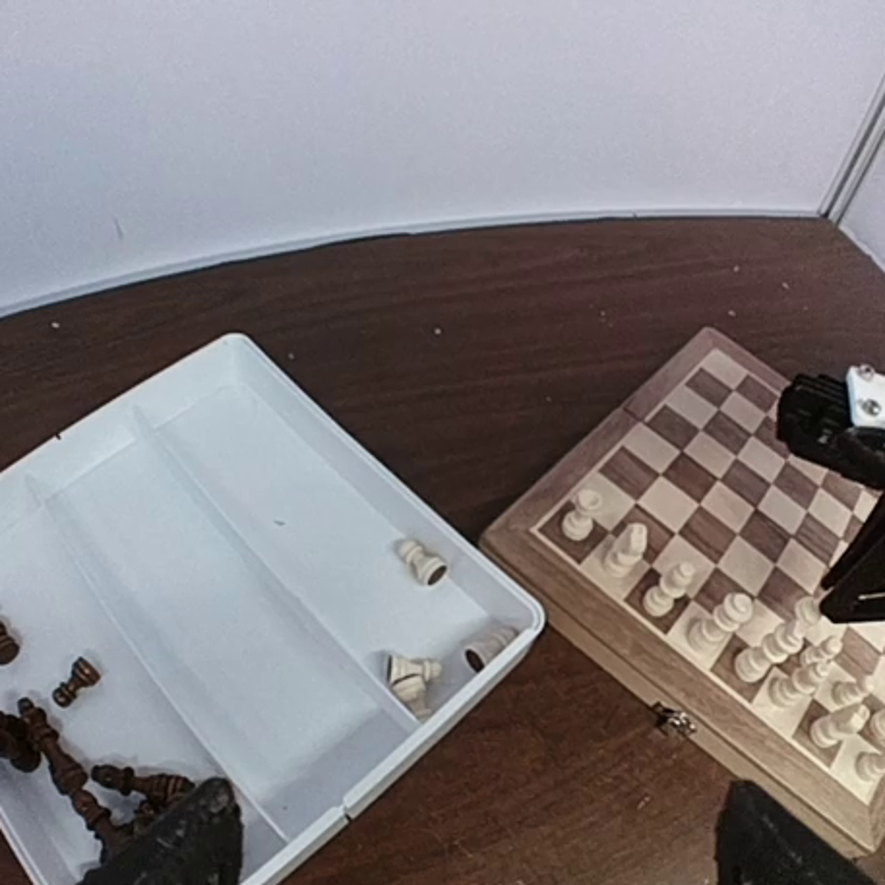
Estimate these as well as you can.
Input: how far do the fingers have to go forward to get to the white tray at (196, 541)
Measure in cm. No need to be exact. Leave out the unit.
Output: 24
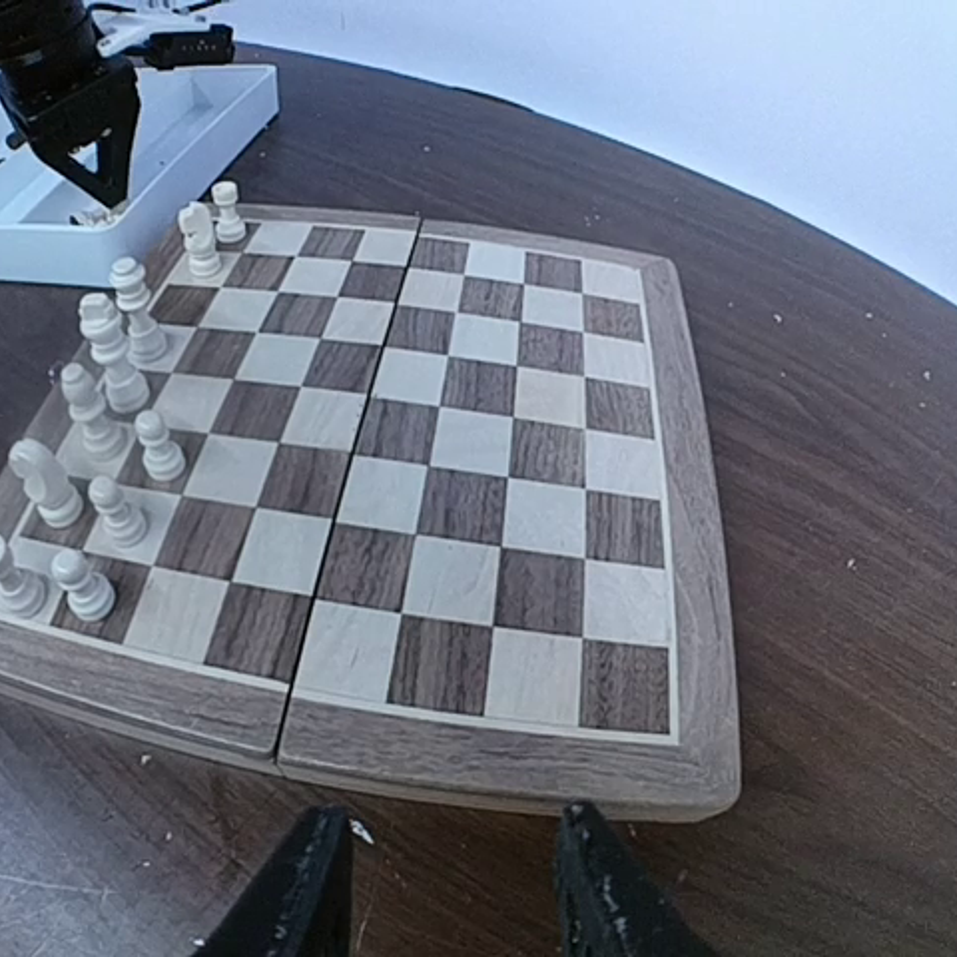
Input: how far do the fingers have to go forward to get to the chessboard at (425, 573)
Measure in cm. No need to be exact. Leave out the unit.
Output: 13
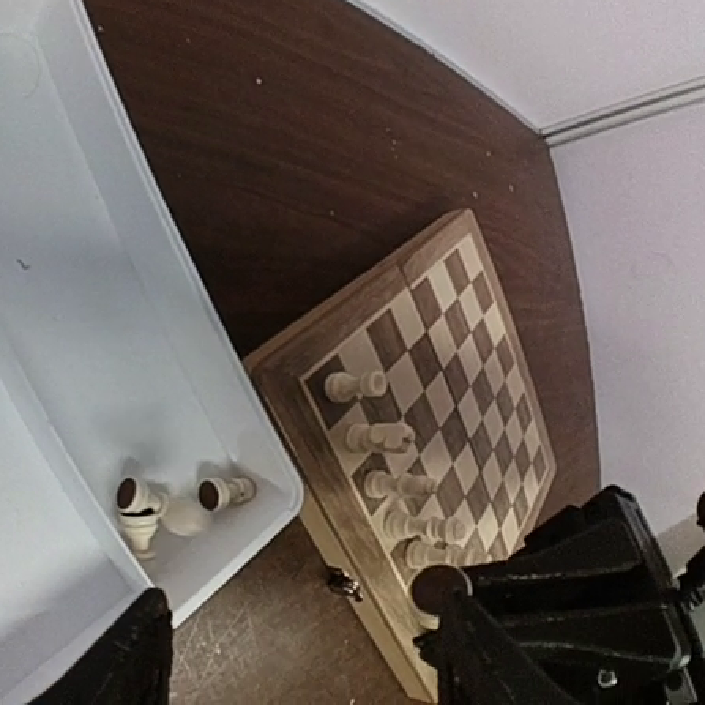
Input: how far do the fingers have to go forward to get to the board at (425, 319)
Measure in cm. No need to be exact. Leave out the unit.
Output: 27
